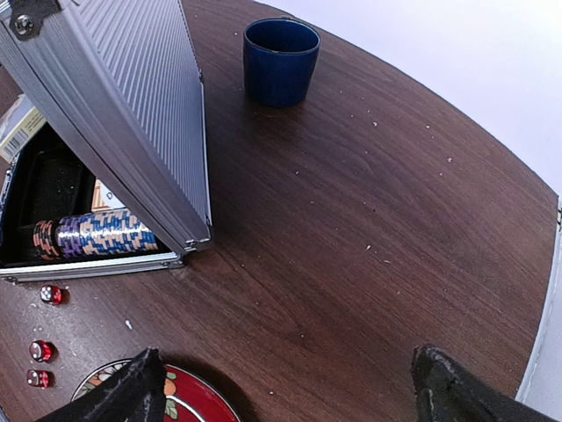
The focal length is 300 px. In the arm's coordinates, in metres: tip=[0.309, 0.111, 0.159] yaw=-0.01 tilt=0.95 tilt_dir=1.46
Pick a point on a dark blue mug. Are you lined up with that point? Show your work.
Dark blue mug: at (285, 79)
Going straight down, the gripper lands at: (266, 367)
Offset right in the image ≈ 0.012 m
Offset up in the image ≈ 0.283 m
Image right, in the arm's axes = (cos(yaw), sin(yaw)) = (cos(-0.01), sin(-0.01)) = (1.000, -0.010)
Image up, in the arm's axes = (-sin(yaw), cos(yaw)) = (0.010, 1.000)
Move = offset right · image right + offset up · image up = 0.012 · (1.000, -0.010) + 0.283 · (0.010, 1.000) = (0.015, 0.283) m
Target = tip + move = (0.309, 0.111) + (0.015, 0.283) = (0.324, 0.394) m
Length of the move = √(0.015² + 0.283²) = 0.283 m
Lined up (within 0.02 m)? 0.283 ≥ 0.02, so no
